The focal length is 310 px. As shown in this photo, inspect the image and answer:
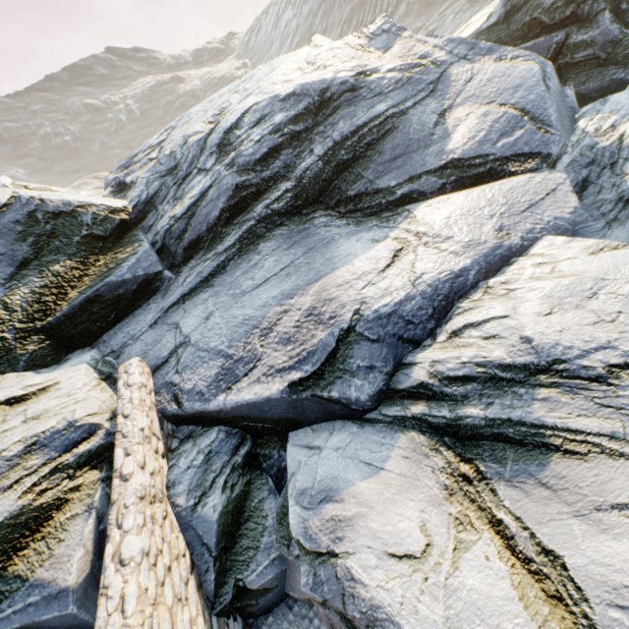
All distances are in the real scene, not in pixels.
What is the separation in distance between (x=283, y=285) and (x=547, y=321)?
4858mm

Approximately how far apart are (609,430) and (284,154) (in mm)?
9375

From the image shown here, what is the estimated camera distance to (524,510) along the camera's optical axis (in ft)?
11.2

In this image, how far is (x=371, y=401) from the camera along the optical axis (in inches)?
202

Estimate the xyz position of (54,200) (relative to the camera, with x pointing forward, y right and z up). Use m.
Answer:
(9.08, -7.50, 3.31)

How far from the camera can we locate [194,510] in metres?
5.02

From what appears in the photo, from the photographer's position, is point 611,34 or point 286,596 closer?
point 286,596

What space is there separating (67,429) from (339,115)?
10.3 meters

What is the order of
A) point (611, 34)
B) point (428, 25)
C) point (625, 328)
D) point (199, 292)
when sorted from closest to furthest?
1. point (625, 328)
2. point (199, 292)
3. point (611, 34)
4. point (428, 25)

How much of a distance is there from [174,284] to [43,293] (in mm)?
3258

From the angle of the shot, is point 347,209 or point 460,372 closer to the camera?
point 460,372

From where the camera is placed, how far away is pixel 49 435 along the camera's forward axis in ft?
16.3

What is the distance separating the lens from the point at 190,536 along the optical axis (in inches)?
191

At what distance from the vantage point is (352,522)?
4055 millimetres

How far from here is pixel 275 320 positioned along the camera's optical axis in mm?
6359

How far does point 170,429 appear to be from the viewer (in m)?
6.42

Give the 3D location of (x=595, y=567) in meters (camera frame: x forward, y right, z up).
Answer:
(2.83, 2.53, -2.28)

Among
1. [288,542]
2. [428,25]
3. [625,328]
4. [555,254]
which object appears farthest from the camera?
[428,25]

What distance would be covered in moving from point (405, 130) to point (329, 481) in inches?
368

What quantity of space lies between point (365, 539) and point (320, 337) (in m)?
2.95

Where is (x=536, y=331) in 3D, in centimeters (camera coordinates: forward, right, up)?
(417, 294, -23)

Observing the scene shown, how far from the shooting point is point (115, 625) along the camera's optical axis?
10.4 feet

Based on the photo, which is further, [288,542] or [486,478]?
[288,542]
